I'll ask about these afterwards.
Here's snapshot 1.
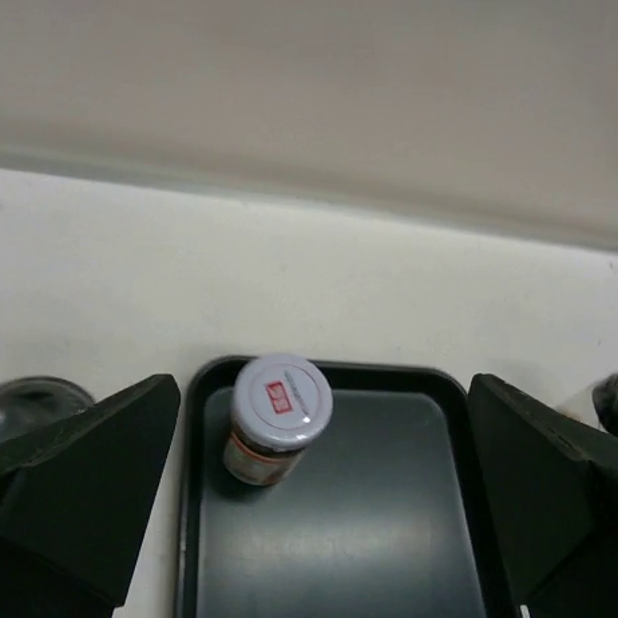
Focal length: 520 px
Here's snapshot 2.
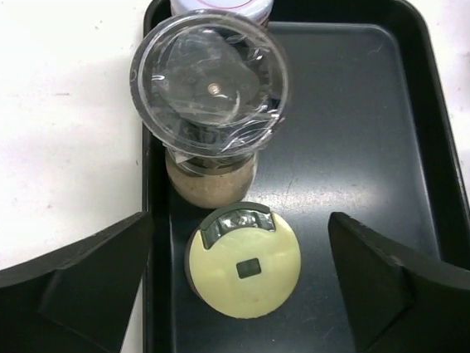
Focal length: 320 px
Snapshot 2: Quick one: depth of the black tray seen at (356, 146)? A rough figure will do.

About 11 inches

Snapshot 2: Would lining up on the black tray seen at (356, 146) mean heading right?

Yes

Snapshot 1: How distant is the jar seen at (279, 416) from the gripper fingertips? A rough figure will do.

About 7 inches

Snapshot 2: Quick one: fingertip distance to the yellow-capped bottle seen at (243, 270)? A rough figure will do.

About 1 inch

